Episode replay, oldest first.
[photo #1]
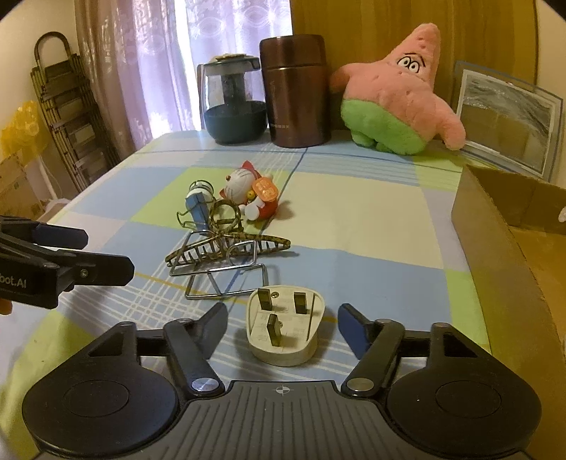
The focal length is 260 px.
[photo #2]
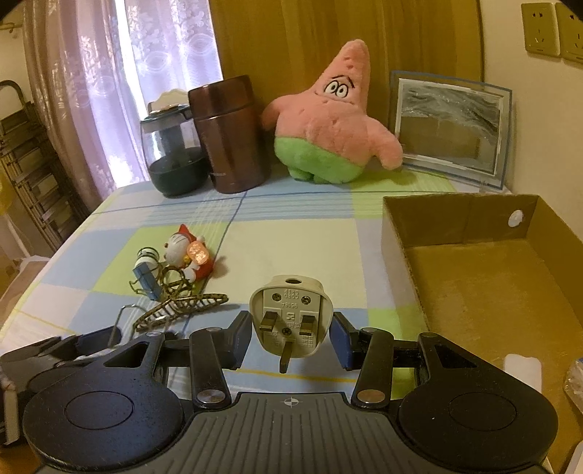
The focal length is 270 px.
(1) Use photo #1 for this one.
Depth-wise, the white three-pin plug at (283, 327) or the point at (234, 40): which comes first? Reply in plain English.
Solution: The nearer one is the white three-pin plug at (283, 327).
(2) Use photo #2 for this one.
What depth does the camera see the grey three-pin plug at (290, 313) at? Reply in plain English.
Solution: Maybe 13.8 cm.
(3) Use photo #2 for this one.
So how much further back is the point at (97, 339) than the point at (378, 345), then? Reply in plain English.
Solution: Around 11.2 cm deeper.
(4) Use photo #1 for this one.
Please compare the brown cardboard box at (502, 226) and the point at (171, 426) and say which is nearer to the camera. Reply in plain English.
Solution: Going with the point at (171, 426).
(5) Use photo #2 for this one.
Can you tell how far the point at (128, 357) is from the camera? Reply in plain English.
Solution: Around 7.2 cm.
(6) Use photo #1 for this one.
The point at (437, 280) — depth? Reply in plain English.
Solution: Maybe 18.7 cm.
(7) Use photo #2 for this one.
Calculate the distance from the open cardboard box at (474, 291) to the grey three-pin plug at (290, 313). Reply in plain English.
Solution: Approximately 19.3 cm.
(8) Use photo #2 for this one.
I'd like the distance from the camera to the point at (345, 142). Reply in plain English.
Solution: Somewhere near 35.6 cm.
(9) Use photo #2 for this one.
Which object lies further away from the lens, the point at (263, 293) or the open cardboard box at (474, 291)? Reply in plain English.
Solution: My answer is the open cardboard box at (474, 291).
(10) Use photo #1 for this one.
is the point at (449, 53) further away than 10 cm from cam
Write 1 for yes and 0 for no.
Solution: 1
